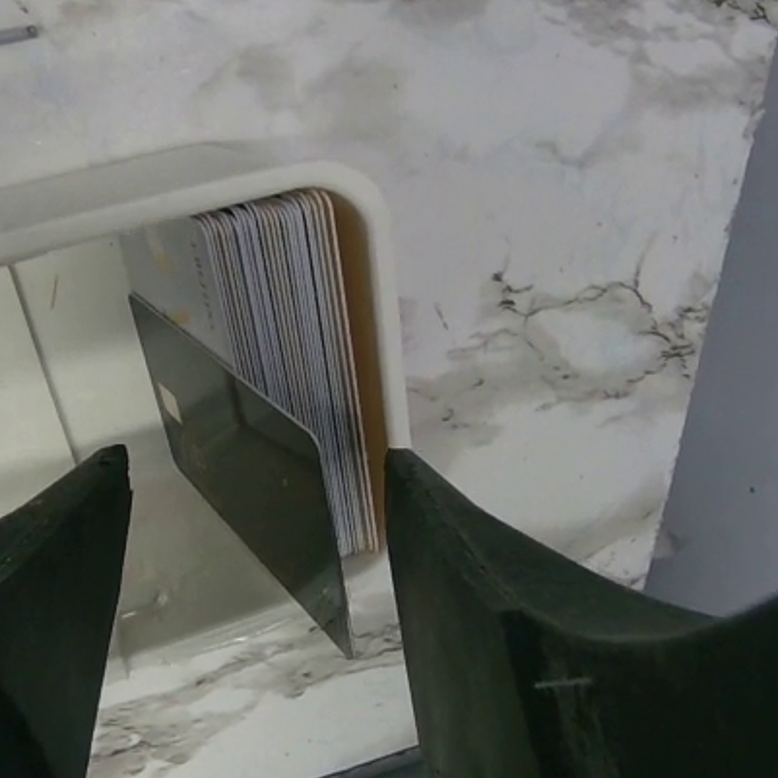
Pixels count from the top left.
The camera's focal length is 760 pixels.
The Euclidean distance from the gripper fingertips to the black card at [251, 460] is 0.5 centimetres.
